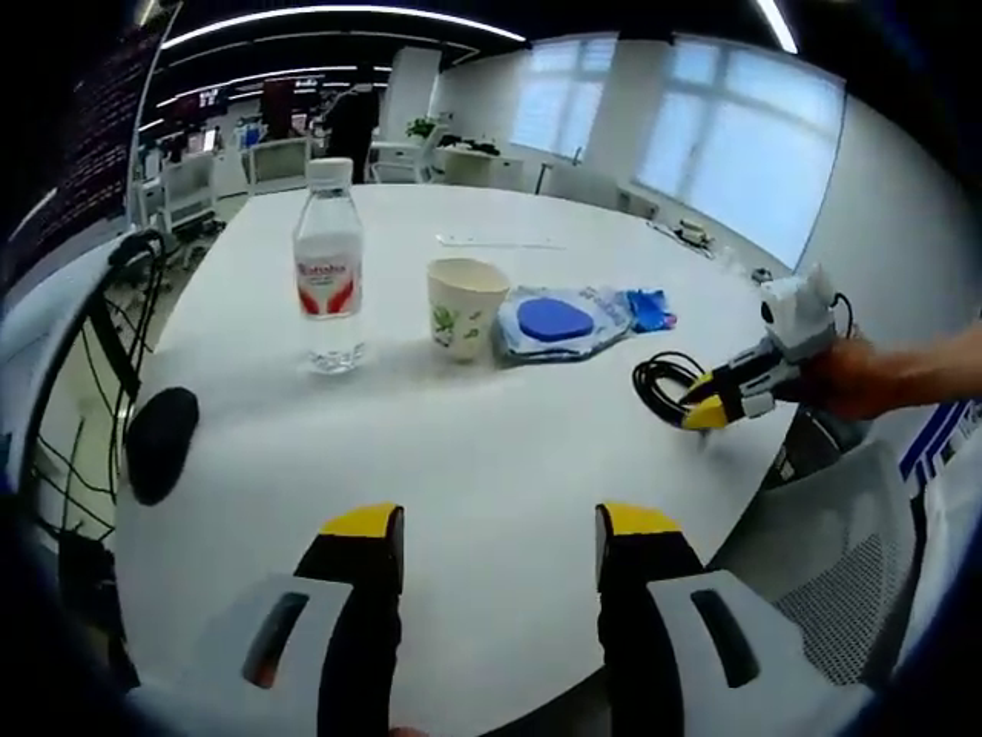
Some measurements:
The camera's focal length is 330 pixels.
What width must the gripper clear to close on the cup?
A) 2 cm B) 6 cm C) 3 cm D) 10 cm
B) 6 cm
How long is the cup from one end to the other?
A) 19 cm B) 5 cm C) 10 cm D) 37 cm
C) 10 cm
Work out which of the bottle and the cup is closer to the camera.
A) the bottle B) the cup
A) the bottle
